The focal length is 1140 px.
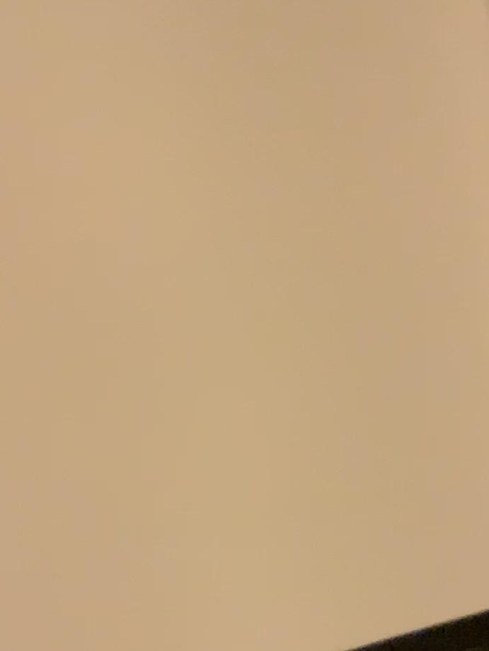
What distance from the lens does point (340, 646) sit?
9.46ft

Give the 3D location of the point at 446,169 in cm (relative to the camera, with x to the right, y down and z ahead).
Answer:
(48, -37, 275)

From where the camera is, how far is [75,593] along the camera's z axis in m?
2.73

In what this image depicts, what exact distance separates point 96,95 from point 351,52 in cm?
59

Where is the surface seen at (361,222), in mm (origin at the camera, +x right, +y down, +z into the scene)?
(279, -244, 2732)

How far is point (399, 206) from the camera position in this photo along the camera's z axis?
2.74 metres

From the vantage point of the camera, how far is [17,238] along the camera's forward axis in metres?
2.58

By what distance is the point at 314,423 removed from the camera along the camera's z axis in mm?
2782

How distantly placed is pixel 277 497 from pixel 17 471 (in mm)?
631

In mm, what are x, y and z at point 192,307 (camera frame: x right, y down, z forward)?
(-122, -42, 2683)

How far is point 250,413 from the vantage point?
275cm

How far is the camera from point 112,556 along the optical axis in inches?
107

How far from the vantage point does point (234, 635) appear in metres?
2.82

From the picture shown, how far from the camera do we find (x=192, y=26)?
2.59m

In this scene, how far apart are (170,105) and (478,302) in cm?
88
